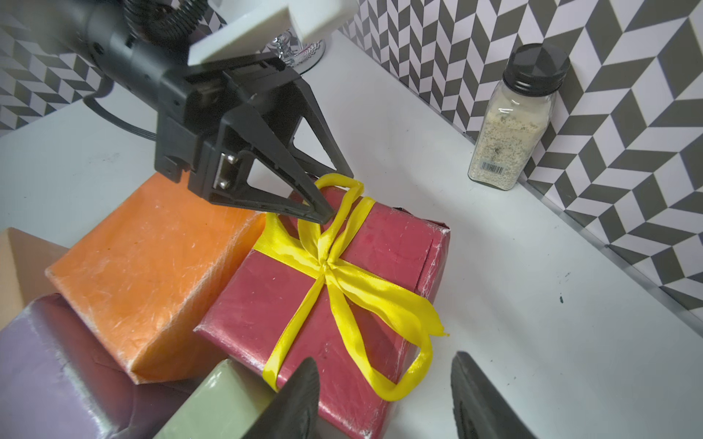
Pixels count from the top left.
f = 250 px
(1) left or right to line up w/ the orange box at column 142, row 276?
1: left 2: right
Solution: 1: left
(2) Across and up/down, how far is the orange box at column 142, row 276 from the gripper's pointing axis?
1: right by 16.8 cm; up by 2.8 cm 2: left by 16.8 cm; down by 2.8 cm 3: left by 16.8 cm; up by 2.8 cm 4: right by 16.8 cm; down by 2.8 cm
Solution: 2: left by 16.8 cm; down by 2.8 cm
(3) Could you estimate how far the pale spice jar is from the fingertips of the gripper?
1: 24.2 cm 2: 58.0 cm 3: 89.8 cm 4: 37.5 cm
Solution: 1: 24.2 cm
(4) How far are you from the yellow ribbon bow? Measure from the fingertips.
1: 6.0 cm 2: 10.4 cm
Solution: 1: 6.0 cm
